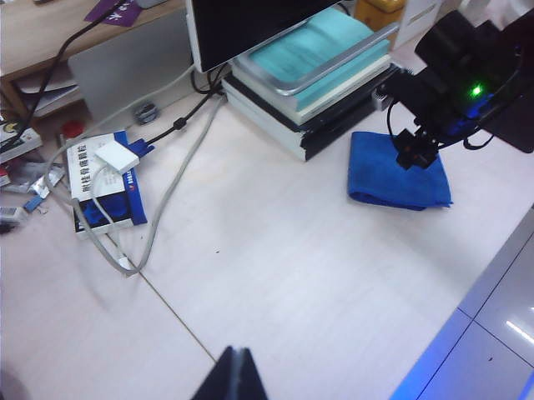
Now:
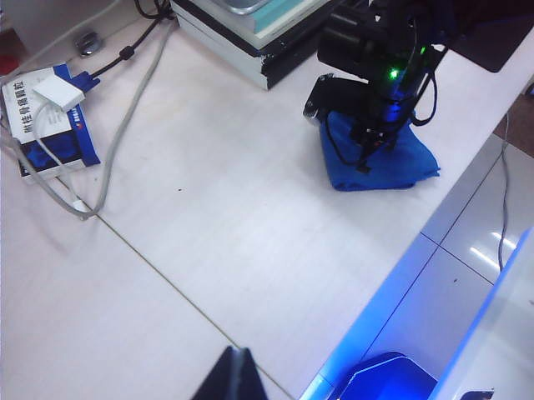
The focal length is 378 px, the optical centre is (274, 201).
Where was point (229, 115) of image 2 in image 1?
[268, 183]
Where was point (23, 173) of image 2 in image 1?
[77, 229]
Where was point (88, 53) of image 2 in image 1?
[145, 122]
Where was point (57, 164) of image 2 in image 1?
[109, 222]
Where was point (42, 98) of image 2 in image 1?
[102, 161]
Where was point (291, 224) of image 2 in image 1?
[324, 293]
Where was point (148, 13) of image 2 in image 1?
[201, 89]
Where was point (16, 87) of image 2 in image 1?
[79, 149]
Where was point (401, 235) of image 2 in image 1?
[436, 312]
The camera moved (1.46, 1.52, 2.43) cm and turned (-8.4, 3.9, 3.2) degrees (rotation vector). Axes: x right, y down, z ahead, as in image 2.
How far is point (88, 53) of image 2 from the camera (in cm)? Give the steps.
Same point in image 1: (145, 122)
Lens distortion: small
Without the rotation = (145, 122) rotated by (8.4, -3.9, -3.2) degrees = (103, 68)
Parallax in x = 103 − 88 = 15 px
Pixels from centre = 103 − 274 = -171 px
Depth = (focal length × move right − pixels from centre × move ahead) ÷ parallax = (378 × 1.46 − (-171) × 2.43) ÷ 15 = (551.88 − (-415.53)) ÷ 15 = 967.41 ÷ 15 = 64.5 cm
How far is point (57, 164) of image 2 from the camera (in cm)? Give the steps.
Same point in image 1: (109, 222)
Lens distortion: small
Without the rotation = (109, 222) rotated by (8.4, -3.9, -3.2) degrees = (77, 177)
Parallax in x = 77 − 57 = 20 px
Pixels from centre = 77 − 274 = -197 px
Depth = (focal length × move right − pixels from centre × move ahead) ÷ parallax = (378 × 1.46 − (-197) × 2.43) ÷ 20 = (551.88 − (-478.71)) ÷ 20 = 1030.59 ÷ 20 = 51.5 cm
